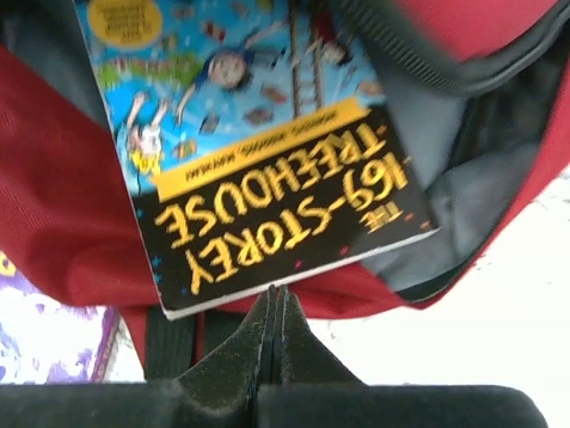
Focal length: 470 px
viewer distance to the spot at pixel 157,19 (cm)	22.3
d_depth(the spot at pixel 568,258, the spot at pixel 170,313) (cm)	6.1
the spot at pixel 286,60 depth from viewpoint (cm)	22.6
camera-nearest of the treehouse book near 261,183 and the spot at pixel 558,324	treehouse book near 261,183
distance the spot at pixel 209,42 to the treehouse book near 261,183 (cm)	7.3
spatial distance the spot at pixel 558,324 to the spot at pixel 257,97 (cm)	19.2
distance camera to the spot at pixel 257,97 (cm)	21.9
camera depth of the spot at pixel 209,42 (cm)	22.4
